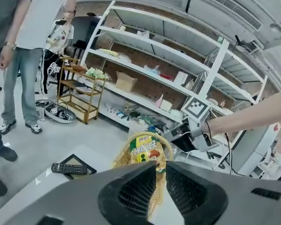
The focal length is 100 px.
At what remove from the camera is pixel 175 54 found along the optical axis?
3.727 ft

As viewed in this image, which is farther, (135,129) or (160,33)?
(160,33)

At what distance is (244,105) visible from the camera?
1444mm

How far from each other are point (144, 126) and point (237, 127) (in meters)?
1.413

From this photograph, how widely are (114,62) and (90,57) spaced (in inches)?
27.10

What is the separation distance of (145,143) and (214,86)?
203.4 centimetres

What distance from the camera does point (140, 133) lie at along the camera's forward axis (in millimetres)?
267

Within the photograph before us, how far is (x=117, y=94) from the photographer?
212.3 cm

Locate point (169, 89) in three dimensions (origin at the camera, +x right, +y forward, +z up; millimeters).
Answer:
(559, 1868, 465)

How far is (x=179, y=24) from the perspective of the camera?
1007 millimetres

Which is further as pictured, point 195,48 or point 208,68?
point 195,48

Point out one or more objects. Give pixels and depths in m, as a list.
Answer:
- basket (123, 156): 0.310 m
- green-yellow packet (144, 147): 0.246 m

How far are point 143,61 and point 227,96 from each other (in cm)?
191.4

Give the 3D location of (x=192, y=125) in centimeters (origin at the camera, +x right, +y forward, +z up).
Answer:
(14.1, 24.0, -3.7)

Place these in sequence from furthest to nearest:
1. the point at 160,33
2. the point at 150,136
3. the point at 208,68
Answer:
1. the point at 160,33
2. the point at 208,68
3. the point at 150,136

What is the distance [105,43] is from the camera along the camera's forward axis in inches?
77.47

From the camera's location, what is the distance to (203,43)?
1.108m

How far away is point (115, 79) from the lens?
207.4cm
